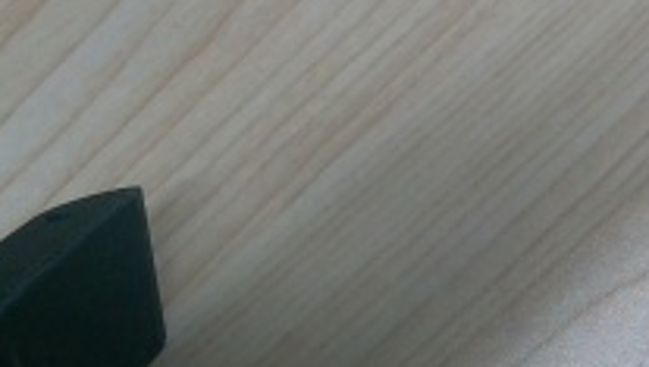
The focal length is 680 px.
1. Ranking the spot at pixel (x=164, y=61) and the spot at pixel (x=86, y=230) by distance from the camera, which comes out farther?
spot at pixel (x=164, y=61)
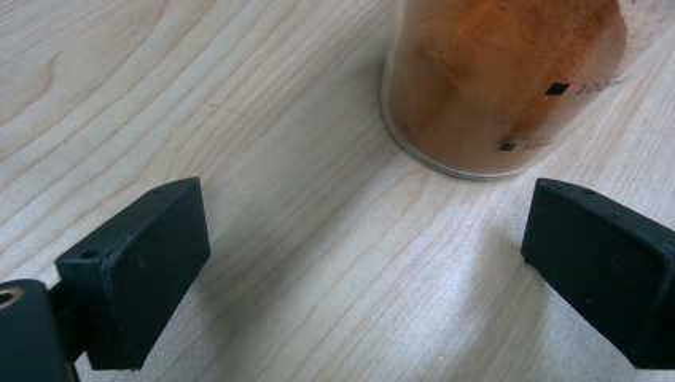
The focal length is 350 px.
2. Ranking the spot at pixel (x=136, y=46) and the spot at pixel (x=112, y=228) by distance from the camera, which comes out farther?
spot at pixel (x=136, y=46)
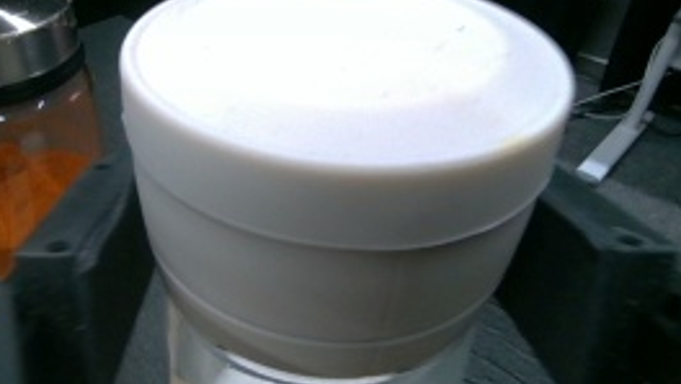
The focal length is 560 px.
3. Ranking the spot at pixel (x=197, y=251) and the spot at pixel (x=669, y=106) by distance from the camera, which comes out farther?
spot at pixel (x=669, y=106)
